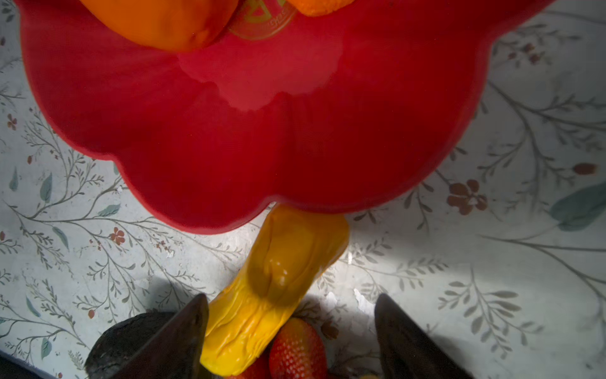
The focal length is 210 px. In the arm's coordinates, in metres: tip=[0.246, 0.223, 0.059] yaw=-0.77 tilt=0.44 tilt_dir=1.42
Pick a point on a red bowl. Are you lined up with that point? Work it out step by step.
Red bowl: pixel (228, 148)
Spot straight below the gripper: (293, 297)
Gap right in the image ≈ -0.046 m
Gap up in the image ≈ 0.066 m
Image right, in the arm's axes = (cos(yaw), sin(yaw)) = (cos(-0.77), sin(-0.77)) = (0.718, -0.696)
Image up, in the arm's axes = (-sin(yaw), cos(yaw)) = (0.696, 0.718)
Move = gap right × image right + gap up × image up = -0.046 × (0.718, -0.696) + 0.066 × (0.696, 0.718) = (0.013, 0.079) m
Goal = tip + move = (0.246, 0.223) + (0.013, 0.079) = (0.259, 0.302) m
Distance to move = √(0.013² + 0.079²) = 0.080 m
Lined up (within 0.02 m)? 0.080 ≥ 0.02, so no
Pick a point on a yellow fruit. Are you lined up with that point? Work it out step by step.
Yellow fruit: pixel (278, 278)
Spot straight below the gripper: (293, 297)
Gap right in the image ≈ -0.008 m
Gap up in the image ≈ 0.008 m
Image right, in the arm's axes = (cos(yaw), sin(yaw)) = (cos(-0.77), sin(-0.77)) = (0.718, -0.696)
Image up, in the arm's axes = (-sin(yaw), cos(yaw)) = (0.696, 0.718)
Move = gap right × image right + gap up × image up = -0.008 × (0.718, -0.696) + 0.008 × (0.696, 0.718) = (0.000, 0.011) m
Goal = tip + move = (0.246, 0.223) + (0.000, 0.011) = (0.246, 0.234) m
Distance to move = √(0.000² + 0.011²) = 0.011 m
Lined up (within 0.02 m)? 0.011 < 0.02, so yes
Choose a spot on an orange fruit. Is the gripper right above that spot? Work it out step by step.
Orange fruit: pixel (157, 22)
Spot straight below the gripper: (293, 297)
Gap right in the image ≈ -0.063 m
Gap up in the image ≈ 0.118 m
Image right, in the arm's axes = (cos(yaw), sin(yaw)) = (cos(-0.77), sin(-0.77)) = (0.718, -0.696)
Image up, in the arm's axes = (-sin(yaw), cos(yaw)) = (0.696, 0.718)
Move = gap right × image right + gap up × image up = -0.063 × (0.718, -0.696) + 0.118 × (0.696, 0.718) = (0.037, 0.129) m
Goal = tip + move = (0.246, 0.223) + (0.037, 0.129) = (0.283, 0.352) m
Distance to move = √(0.037² + 0.129²) = 0.134 m
Lined up (within 0.02 m)? 0.134 ≥ 0.02, so no
